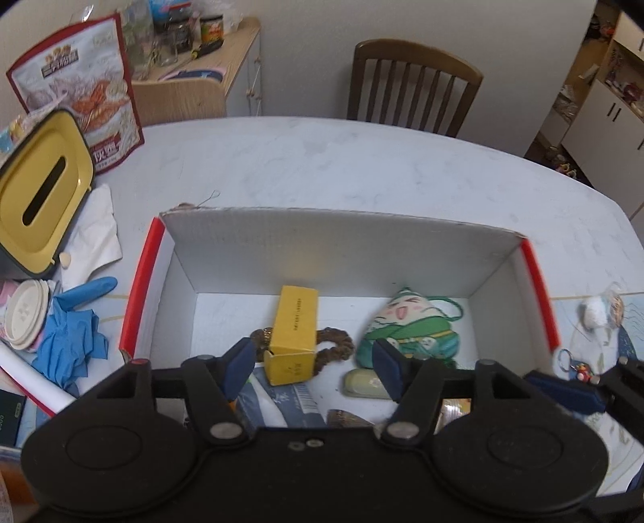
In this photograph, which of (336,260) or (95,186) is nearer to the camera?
(336,260)

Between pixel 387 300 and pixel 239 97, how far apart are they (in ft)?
1.720

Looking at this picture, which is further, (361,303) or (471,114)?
(471,114)

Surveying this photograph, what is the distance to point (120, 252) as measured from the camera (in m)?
0.275

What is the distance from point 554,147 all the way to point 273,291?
292.3cm

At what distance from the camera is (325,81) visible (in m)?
0.914

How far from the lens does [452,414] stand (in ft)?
0.574

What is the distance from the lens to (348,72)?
881 mm

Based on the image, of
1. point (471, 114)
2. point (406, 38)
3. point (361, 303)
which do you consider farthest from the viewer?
point (471, 114)

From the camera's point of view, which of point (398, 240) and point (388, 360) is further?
point (398, 240)

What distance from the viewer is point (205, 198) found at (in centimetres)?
32.7

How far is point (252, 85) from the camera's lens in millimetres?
699

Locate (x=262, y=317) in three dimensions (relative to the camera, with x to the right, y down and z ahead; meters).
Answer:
(-0.047, 0.037, 0.260)

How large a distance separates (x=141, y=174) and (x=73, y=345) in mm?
252

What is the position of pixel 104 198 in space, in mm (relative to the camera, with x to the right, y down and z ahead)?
(-276, -100, 312)

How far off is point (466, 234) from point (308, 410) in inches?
6.75

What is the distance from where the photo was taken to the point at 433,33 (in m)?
0.719

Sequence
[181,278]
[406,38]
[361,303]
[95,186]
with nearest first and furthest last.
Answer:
[181,278] → [361,303] → [95,186] → [406,38]

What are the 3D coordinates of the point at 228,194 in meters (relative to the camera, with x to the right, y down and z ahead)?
(-0.103, -0.094, 0.332)

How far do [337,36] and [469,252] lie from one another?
0.941m

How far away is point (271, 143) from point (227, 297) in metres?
0.238

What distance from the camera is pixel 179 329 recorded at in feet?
0.704

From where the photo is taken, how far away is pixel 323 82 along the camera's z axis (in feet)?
3.007
